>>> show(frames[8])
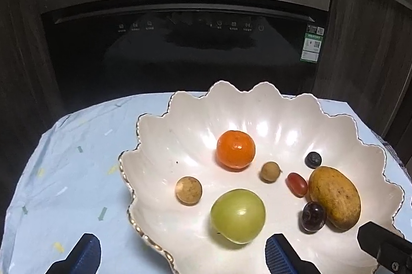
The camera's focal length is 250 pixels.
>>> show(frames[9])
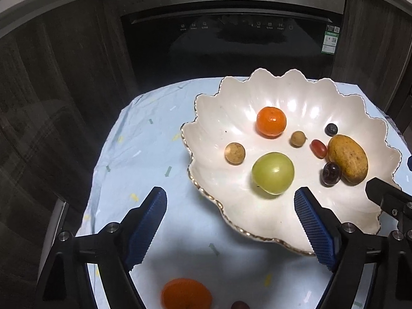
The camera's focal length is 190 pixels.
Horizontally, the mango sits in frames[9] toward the right.
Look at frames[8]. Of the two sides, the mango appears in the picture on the right.
